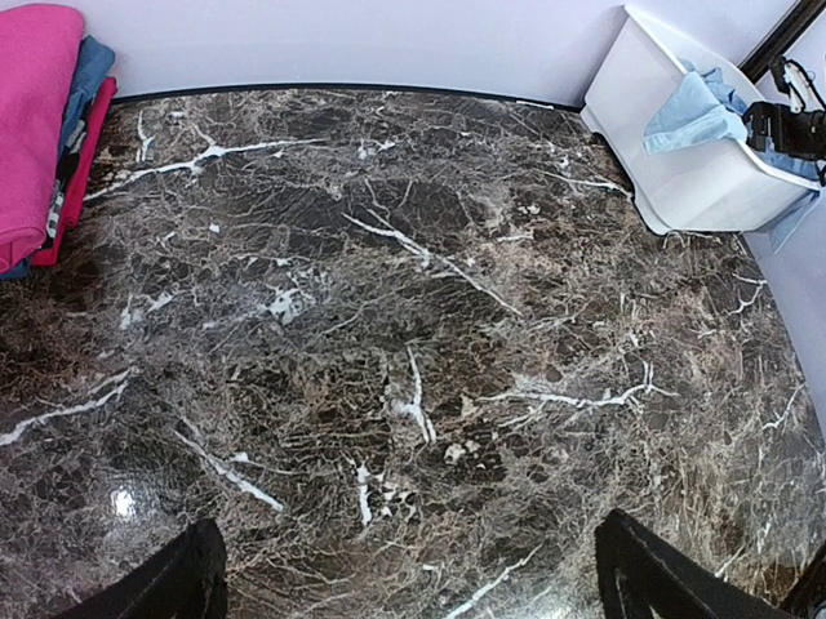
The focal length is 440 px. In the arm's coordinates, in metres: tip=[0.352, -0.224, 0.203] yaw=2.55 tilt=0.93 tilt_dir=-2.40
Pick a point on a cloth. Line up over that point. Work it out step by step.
Cloth: pixel (27, 174)
Going straight down, the gripper lands at: (321, 530)
Gap right in the picture ≈ -0.219 m
Gap up in the picture ≈ 0.179 m
Picture right, in the arm's axes = (cos(yaw), sin(yaw)) = (cos(2.55), sin(2.55)) = (-0.830, 0.558)
Picture up, in the arm's axes = (-sin(yaw), cos(yaw)) = (-0.558, -0.830)
Move = gap right · picture right + gap up · picture up = -0.219 · (-0.830, 0.558) + 0.179 · (-0.558, -0.830) = (0.082, -0.271) m
Goal = tip + move = (0.352, -0.224) + (0.082, -0.271) = (0.434, -0.495) m
Length of the move = √(0.082² + (-0.271)²) = 0.283 m
Lined up already (within 0.02 m)? 0.283 ≥ 0.02, so no
